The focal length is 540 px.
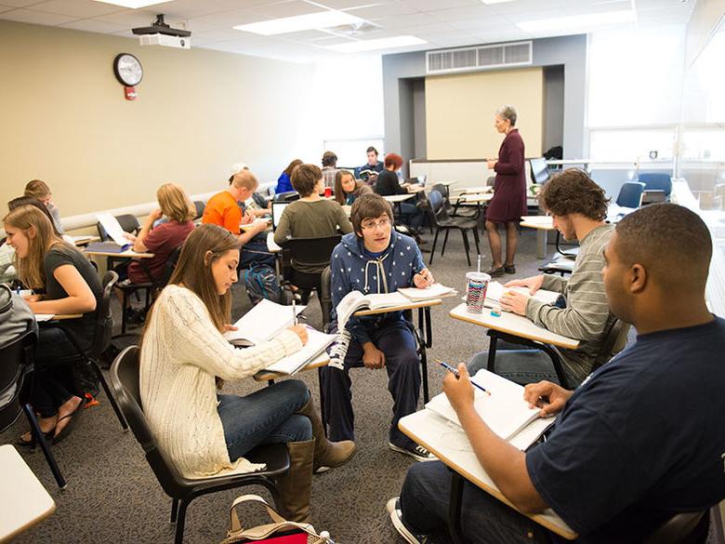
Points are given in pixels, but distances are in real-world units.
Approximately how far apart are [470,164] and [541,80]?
1612 mm

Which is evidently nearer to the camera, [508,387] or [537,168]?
[508,387]

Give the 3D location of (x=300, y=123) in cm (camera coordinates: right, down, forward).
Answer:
(-110, -264, 951)

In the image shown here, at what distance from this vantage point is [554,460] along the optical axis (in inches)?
42.9

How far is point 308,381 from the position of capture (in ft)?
11.4

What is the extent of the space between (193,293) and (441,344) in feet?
8.07

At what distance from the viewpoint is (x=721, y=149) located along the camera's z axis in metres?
2.64

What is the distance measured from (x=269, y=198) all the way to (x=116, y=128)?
222cm

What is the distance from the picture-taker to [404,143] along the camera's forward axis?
371 inches

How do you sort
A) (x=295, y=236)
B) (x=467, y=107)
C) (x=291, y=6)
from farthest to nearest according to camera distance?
(x=467, y=107) → (x=291, y=6) → (x=295, y=236)

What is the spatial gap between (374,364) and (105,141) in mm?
4996

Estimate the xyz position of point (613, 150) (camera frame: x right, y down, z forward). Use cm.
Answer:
(390, -189, 831)

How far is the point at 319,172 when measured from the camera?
13.4ft

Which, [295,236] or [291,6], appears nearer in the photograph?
[295,236]

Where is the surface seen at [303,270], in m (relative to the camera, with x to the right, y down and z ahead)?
(-0.43, -0.01, 3.95)

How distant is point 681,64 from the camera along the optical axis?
751cm

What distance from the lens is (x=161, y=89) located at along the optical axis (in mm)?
6641

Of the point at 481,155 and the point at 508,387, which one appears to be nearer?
the point at 508,387

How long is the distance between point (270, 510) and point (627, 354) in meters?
1.17

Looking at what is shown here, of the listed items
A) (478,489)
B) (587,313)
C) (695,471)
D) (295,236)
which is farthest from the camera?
(295,236)

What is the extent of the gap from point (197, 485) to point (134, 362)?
0.46 m

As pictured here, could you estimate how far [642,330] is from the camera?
1.10m

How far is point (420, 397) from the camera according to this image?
3084 mm
